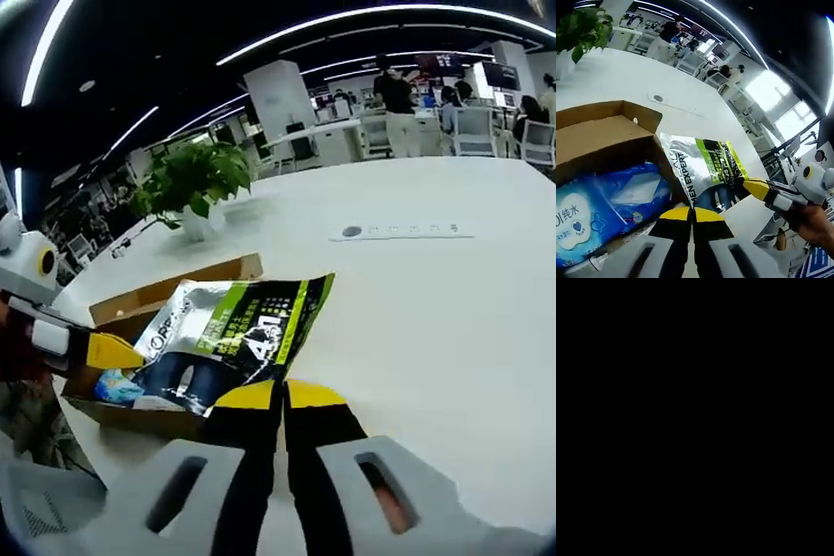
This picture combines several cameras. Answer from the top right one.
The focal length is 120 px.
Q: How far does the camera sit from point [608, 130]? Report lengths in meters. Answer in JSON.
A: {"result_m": 0.181}
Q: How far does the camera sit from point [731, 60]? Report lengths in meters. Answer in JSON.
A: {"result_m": 4.666}
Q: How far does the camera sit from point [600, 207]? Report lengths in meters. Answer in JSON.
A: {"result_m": 0.113}
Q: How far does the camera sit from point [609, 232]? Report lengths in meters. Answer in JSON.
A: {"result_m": 0.101}
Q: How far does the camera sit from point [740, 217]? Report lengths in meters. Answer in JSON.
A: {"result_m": 0.320}
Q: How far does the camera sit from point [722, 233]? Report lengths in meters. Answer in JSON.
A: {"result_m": 0.056}
